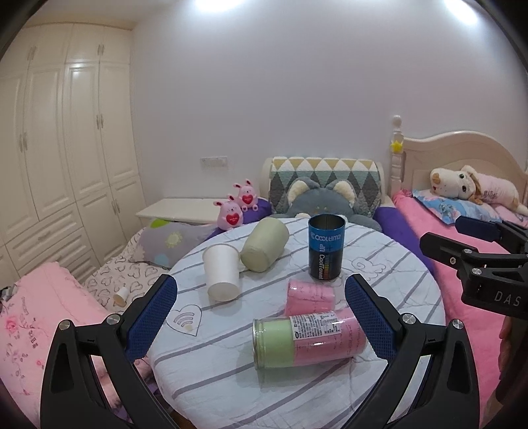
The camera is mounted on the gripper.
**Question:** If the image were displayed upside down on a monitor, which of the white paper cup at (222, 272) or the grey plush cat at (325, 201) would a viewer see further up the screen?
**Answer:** the white paper cup

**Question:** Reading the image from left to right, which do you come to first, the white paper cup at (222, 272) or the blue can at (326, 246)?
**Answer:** the white paper cup

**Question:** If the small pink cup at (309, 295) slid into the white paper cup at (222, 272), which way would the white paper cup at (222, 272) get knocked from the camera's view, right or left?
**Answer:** left

